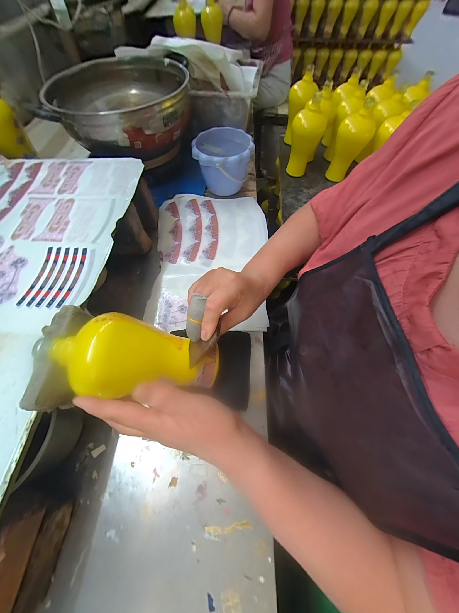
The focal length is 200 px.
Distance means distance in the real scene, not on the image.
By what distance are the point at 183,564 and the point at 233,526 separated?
77mm

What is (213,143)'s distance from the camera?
1.822 feet

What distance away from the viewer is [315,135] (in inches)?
25.77

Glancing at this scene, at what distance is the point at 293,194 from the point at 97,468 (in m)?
0.884

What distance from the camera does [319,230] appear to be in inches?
12.92

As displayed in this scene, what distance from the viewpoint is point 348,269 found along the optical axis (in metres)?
0.218

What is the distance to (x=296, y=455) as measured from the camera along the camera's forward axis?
30.9 cm

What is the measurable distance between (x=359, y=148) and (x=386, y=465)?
84.9 centimetres

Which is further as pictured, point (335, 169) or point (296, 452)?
point (335, 169)

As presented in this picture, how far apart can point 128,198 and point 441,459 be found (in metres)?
0.530

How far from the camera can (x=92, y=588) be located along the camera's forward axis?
0.254m

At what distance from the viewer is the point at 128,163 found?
422 mm

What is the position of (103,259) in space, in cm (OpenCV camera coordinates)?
(-20.2, -7.5, 31.5)

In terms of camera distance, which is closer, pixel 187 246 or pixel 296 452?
pixel 296 452

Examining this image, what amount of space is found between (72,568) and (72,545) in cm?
2.2

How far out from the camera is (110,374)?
0.219 meters

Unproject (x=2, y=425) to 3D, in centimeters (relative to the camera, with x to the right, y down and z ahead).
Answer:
(-26.1, 13.6, 22.6)

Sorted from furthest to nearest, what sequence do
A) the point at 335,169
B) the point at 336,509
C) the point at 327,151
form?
the point at 327,151
the point at 335,169
the point at 336,509

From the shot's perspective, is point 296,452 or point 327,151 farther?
point 327,151

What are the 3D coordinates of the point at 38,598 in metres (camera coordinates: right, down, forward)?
(-0.234, 0.356, 0.240)

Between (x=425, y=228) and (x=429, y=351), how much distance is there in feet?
0.348

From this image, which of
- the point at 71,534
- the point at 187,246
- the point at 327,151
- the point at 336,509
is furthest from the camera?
the point at 327,151

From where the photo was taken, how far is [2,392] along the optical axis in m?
0.241
